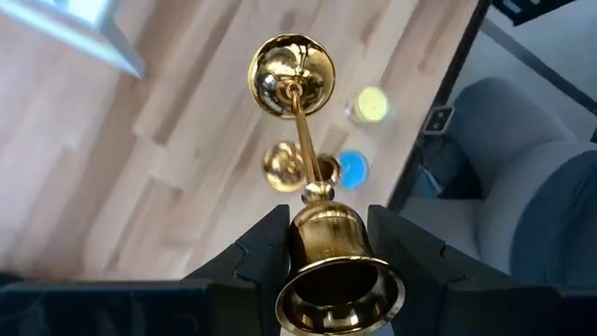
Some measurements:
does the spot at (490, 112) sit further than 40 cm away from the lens yep
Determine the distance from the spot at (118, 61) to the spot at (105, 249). 22.9 cm
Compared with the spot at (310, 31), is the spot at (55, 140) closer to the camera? yep
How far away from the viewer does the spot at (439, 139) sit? 42.9 cm
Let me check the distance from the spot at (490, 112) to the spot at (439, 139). 49.0 cm
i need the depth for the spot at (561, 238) 56.9 cm
